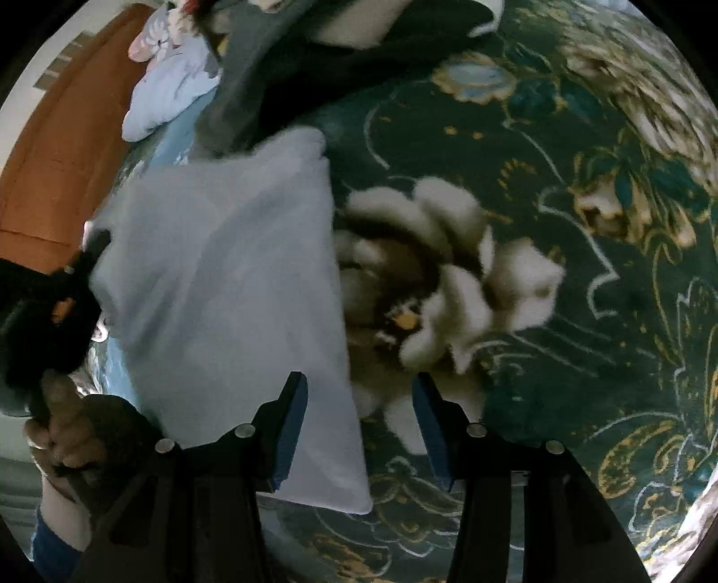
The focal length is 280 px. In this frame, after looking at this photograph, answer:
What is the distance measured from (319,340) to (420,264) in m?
0.060

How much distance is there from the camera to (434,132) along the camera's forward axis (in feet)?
0.427

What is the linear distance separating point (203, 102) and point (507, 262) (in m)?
0.560

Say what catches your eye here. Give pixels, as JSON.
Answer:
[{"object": "dark green floral bedspread", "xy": [561, 314]}]

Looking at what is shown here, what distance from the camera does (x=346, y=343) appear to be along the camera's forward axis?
5.14 inches

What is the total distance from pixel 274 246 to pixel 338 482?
132 mm

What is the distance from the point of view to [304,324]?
0.450 ft

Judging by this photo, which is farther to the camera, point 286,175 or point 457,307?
point 286,175

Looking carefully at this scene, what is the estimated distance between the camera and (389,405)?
0.396 ft

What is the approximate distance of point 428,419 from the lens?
91mm

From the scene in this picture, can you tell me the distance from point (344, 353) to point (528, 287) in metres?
0.089

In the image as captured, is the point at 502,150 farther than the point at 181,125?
No

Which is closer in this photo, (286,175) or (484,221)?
(484,221)

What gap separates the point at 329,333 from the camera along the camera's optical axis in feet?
0.430

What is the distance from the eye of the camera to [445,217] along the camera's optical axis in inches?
4.64

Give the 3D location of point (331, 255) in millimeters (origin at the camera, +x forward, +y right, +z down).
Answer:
(136, -13, -25)

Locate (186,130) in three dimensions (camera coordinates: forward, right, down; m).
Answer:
(0.364, -0.320, -0.326)

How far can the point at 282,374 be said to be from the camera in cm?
13.9
